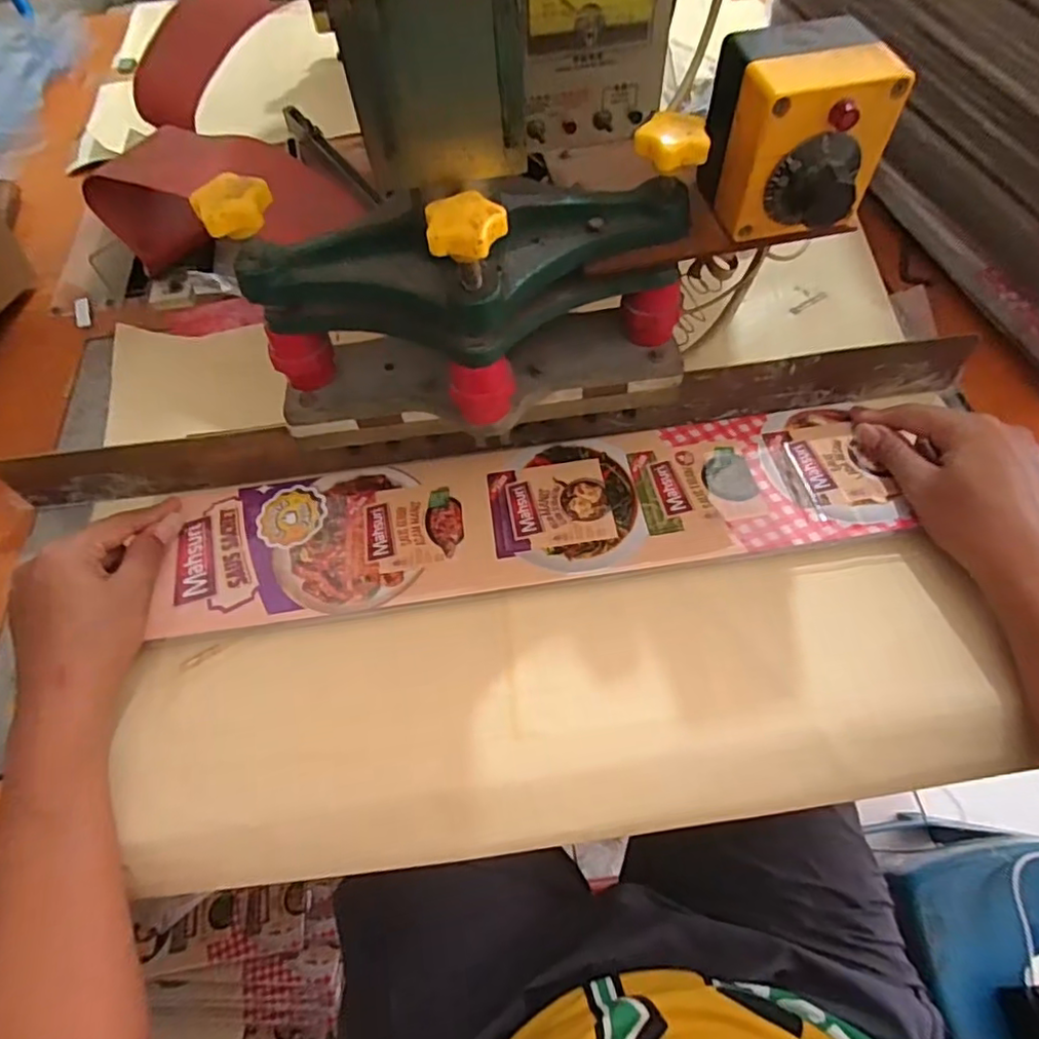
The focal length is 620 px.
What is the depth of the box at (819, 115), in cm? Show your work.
Endpoints: (810, 20), (810, 231)
True size ≈ 10.9 cm
Size in pixels = 231 - 20 = 211 px
Depth = focal length · true size / size in pixels = 620 · 10.9 / 211 = 32.0 cm
